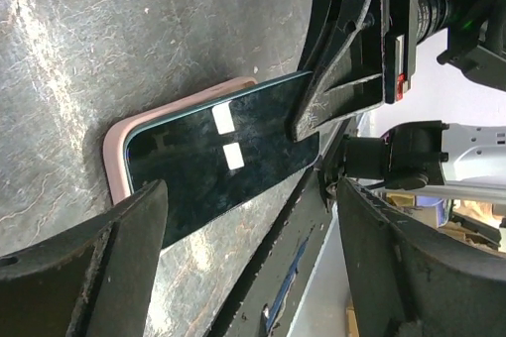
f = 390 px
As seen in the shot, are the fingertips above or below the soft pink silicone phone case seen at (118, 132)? Below
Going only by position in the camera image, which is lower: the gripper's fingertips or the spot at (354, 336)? The spot at (354, 336)
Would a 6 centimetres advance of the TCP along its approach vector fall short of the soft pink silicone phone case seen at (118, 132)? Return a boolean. False
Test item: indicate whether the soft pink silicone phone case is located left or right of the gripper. left
